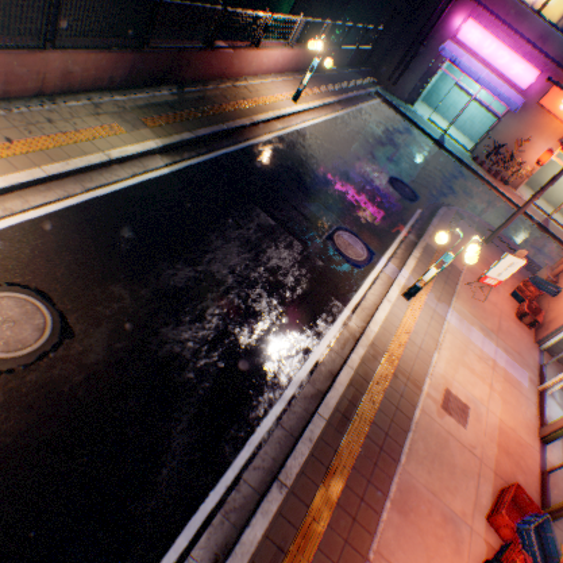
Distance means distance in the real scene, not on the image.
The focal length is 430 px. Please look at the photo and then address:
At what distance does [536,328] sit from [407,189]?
22.0ft

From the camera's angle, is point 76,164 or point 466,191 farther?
point 466,191

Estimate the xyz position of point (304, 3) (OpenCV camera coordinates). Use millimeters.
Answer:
(1146, -13224, 20042)

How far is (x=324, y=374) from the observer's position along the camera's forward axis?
8.15 m

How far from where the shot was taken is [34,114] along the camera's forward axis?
8.70 m

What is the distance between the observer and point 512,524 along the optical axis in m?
7.14

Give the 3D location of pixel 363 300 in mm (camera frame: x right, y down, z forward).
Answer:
(2009, 432, 10266)

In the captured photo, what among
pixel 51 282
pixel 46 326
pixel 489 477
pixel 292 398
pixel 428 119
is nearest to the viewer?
pixel 46 326

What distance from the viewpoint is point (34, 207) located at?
24.8 feet

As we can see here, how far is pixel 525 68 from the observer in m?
20.5

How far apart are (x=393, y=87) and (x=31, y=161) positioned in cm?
2122

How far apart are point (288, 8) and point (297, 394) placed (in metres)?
43.3

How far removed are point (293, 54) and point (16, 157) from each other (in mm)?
12212

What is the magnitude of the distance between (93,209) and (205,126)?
4697 millimetres

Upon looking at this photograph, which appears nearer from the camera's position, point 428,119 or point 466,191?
point 466,191

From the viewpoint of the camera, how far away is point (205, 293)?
8.09 meters

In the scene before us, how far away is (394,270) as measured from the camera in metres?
11.8

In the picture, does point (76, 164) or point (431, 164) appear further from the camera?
point (431, 164)

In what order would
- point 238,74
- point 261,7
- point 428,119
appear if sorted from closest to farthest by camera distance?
point 238,74 < point 428,119 < point 261,7

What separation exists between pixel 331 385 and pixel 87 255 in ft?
15.6

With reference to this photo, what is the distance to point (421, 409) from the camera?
849 centimetres

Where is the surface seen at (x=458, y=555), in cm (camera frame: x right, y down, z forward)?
(281, 430, 676)

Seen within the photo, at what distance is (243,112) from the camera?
1320 centimetres
